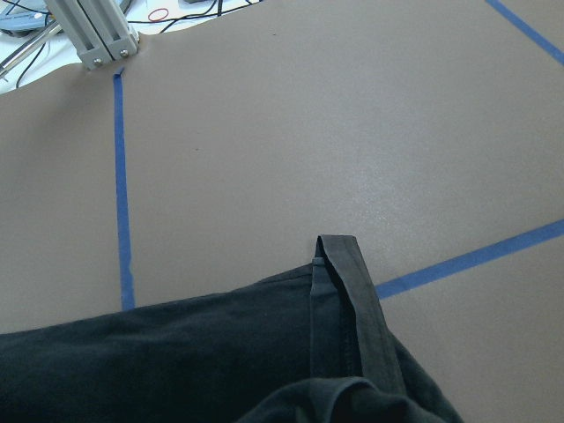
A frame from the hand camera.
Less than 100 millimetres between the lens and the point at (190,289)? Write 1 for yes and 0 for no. 0
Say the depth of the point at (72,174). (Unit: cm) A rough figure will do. It's 39 centimetres away.
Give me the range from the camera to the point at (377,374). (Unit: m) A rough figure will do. 0.22 metres or so.
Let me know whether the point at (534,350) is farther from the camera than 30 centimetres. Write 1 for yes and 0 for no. 0
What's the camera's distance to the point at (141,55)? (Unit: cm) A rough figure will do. 48 centimetres, roughly.
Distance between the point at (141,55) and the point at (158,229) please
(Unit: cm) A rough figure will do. Roughly 26 centimetres.
